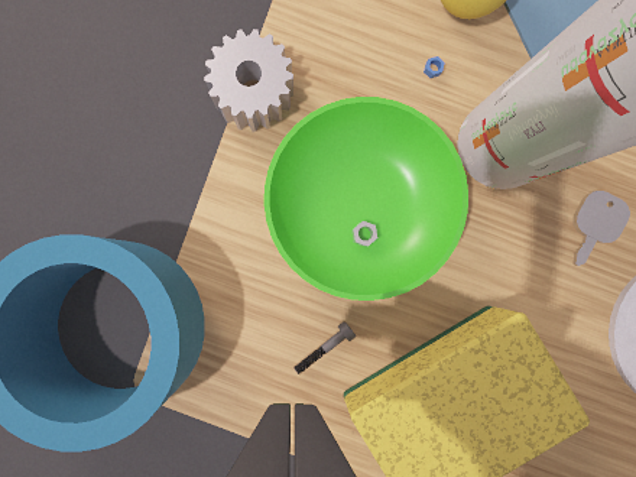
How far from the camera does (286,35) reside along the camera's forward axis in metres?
0.23

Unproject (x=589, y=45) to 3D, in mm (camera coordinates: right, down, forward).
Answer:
(86, -61, 130)

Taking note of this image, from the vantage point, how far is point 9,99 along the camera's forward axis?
0.21m

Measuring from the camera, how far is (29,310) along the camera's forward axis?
181 millimetres

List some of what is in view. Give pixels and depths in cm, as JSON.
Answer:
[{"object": "nut", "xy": [372, 233], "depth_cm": 21.3}, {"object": "bolt", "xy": [325, 347], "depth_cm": 20.7}, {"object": "bowl", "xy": [372, 185], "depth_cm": 22.1}, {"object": "gear", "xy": [246, 68], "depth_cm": 21.2}, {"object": "sponge", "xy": [464, 411], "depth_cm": 18.4}, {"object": "can", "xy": [629, 62], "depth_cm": 11.8}]

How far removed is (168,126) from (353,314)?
15.9 centimetres

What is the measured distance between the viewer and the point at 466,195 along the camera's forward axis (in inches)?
7.90

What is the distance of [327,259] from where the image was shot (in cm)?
21.1

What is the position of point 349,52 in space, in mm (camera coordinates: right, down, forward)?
(17, -110, 230)

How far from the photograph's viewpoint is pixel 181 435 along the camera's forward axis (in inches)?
8.12

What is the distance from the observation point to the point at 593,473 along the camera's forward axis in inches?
8.68

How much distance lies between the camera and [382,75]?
0.23m
